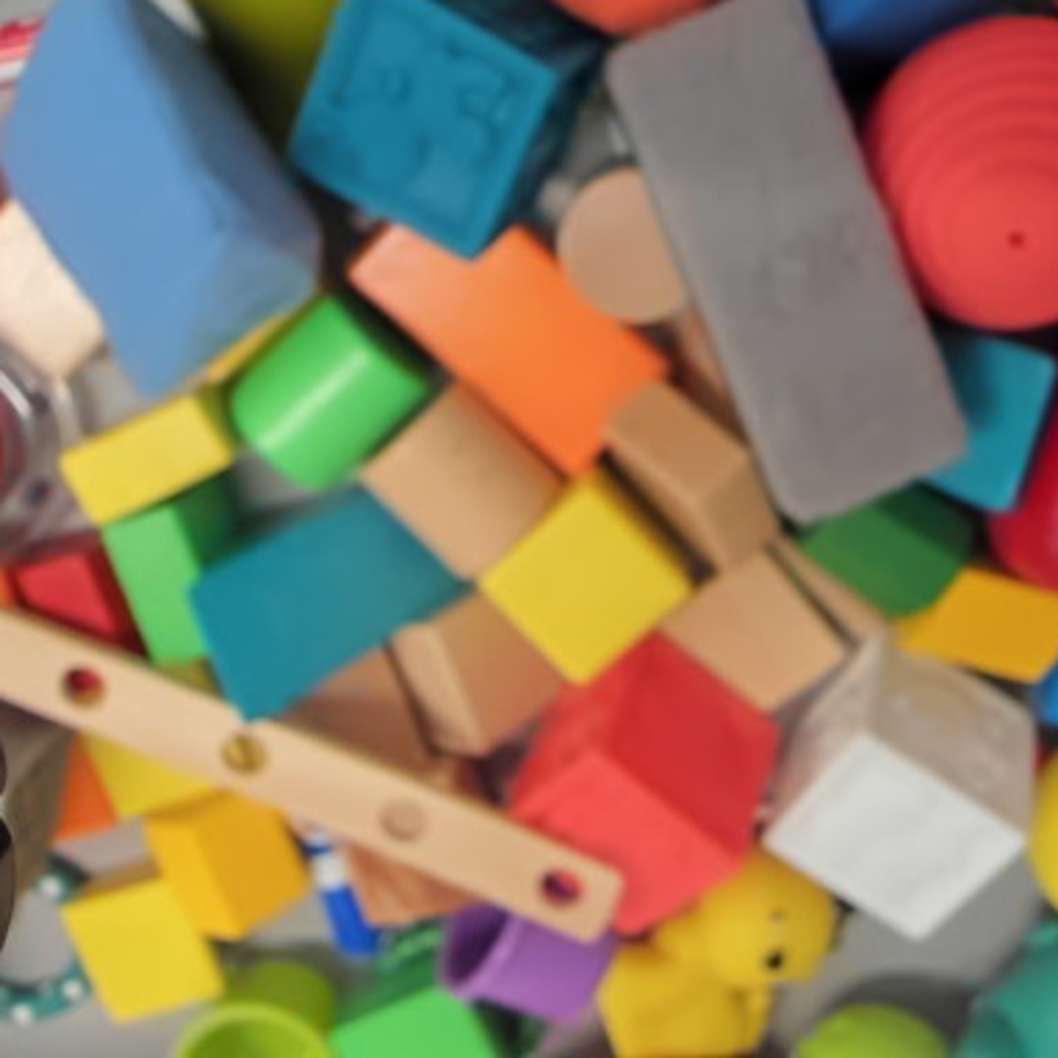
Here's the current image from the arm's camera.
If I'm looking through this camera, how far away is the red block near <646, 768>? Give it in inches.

15.6 in

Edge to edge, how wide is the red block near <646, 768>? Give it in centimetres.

6.7 cm

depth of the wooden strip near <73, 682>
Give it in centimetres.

41.5 cm

